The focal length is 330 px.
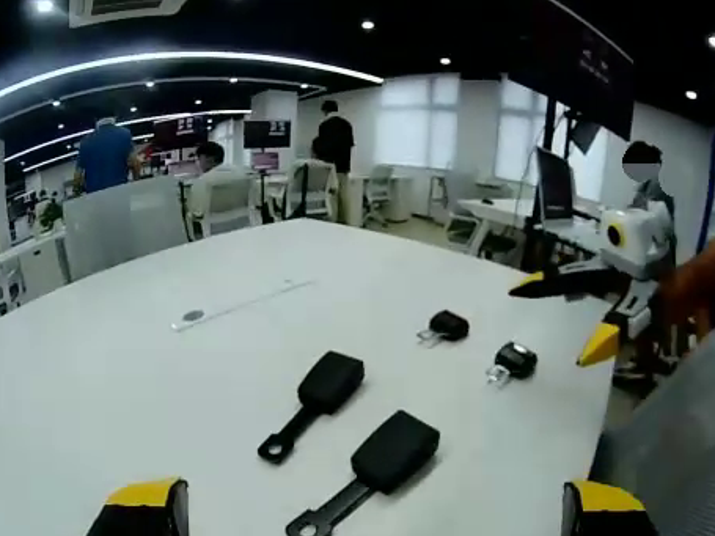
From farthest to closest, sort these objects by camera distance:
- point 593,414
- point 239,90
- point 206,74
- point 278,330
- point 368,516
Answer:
point 239,90 → point 206,74 → point 278,330 → point 593,414 → point 368,516

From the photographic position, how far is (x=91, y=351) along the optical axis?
400mm

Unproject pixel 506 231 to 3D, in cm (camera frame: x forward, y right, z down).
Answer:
(249.0, 119.4, -32.4)

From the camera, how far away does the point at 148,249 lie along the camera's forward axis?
968 millimetres

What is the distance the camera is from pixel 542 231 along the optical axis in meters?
0.818

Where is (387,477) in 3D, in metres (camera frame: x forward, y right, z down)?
(0.220, 0.022, 0.161)

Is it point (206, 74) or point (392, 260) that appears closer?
point (392, 260)

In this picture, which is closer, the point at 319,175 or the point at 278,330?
the point at 278,330

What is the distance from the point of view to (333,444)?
27.6 cm

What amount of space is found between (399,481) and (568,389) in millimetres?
263

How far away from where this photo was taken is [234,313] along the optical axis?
1.726ft

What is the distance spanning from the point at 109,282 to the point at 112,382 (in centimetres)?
48.5

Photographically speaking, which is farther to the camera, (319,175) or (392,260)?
(319,175)

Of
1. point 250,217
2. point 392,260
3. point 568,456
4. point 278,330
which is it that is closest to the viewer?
point 568,456

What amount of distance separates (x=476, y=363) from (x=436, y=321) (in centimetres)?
9.5

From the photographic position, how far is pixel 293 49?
13.264 ft

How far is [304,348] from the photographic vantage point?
0.430 m

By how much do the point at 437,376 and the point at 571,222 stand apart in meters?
0.908

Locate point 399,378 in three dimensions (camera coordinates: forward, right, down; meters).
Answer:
(0.372, 0.050, 0.129)

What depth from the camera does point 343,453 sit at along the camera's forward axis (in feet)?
0.874

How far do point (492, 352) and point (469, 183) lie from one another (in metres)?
2.430

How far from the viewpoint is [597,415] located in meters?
0.288

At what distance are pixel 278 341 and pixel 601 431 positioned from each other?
0.433m
